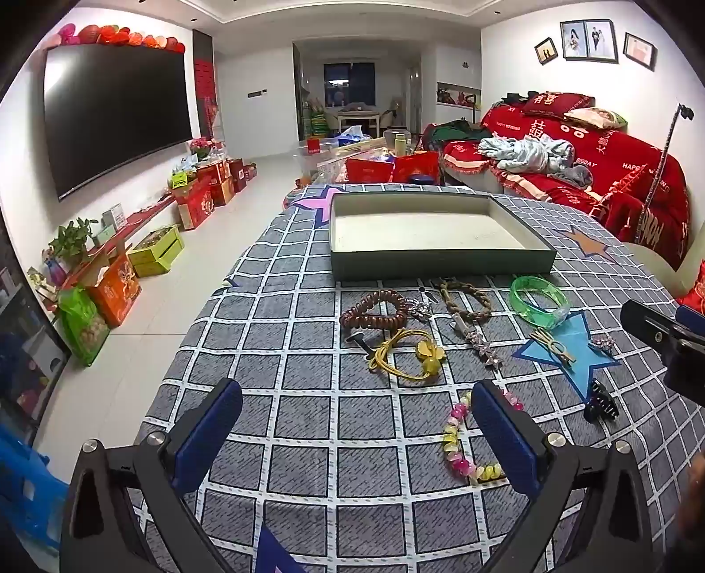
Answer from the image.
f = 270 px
So is the spot at pixel (x=200, y=118) further from the camera than 200 inches, would you say?
[a] Yes [b] No
b
Now determine: the spot at pixel (x=531, y=399) or the spot at pixel (x=510, y=212), which is farther from the camera?
[a] the spot at pixel (x=531, y=399) [b] the spot at pixel (x=510, y=212)
b
How far is the spot at pixel (x=247, y=419) from the spot at pixel (x=330, y=270)?
[a] 13 inches [b] 7 inches
b
What is the true 3D distance from the spot at pixel (x=200, y=118) to the spot at pixel (x=185, y=230)?
[a] 70 inches [b] 145 inches
a
